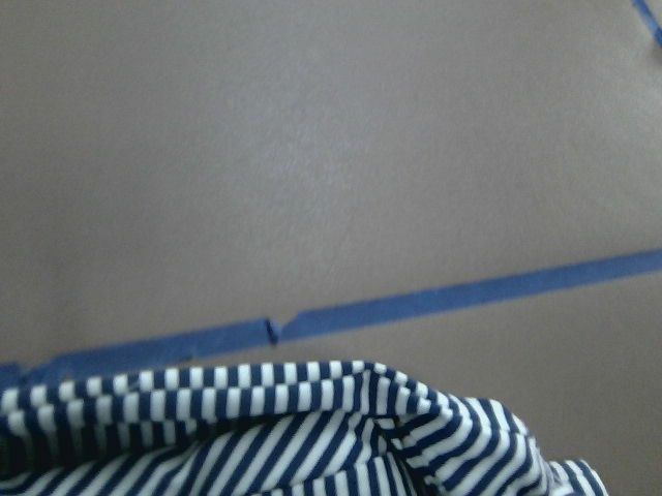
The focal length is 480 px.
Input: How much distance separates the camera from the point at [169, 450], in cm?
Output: 15.3
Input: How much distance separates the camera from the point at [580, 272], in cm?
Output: 21.1
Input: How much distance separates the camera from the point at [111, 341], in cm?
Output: 15.6
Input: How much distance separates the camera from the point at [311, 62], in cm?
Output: 22.7
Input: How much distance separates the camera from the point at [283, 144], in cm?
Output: 20.4
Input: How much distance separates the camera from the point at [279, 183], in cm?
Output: 19.5
